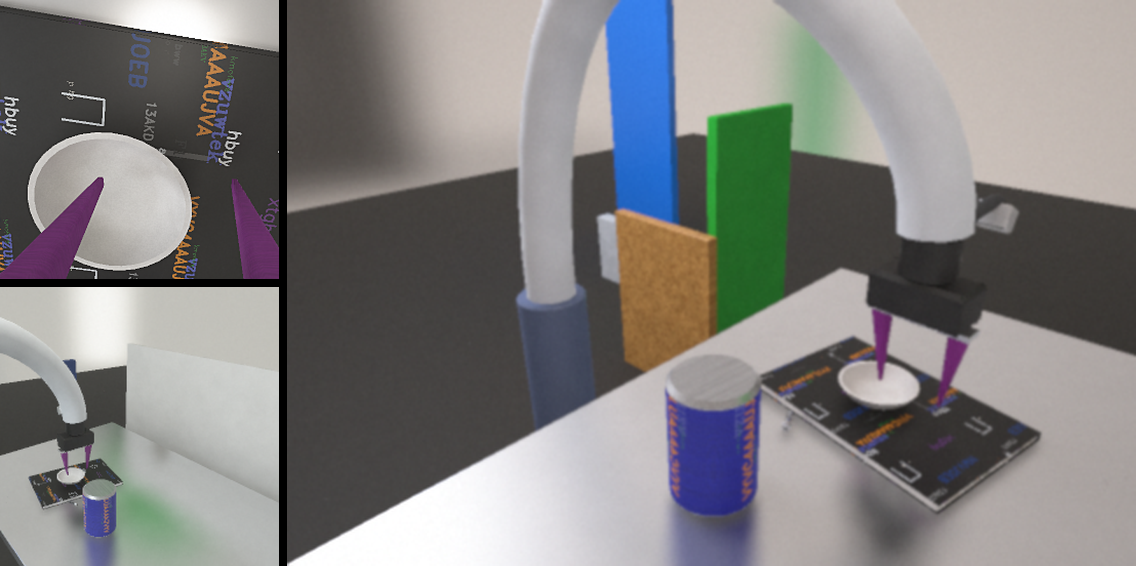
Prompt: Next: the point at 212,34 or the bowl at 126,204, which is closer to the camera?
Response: point at 212,34

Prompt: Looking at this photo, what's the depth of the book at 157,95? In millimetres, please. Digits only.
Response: 171

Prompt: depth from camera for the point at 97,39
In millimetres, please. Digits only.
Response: 165

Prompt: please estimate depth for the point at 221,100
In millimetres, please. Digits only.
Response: 166

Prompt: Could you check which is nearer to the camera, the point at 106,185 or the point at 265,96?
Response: point at 265,96

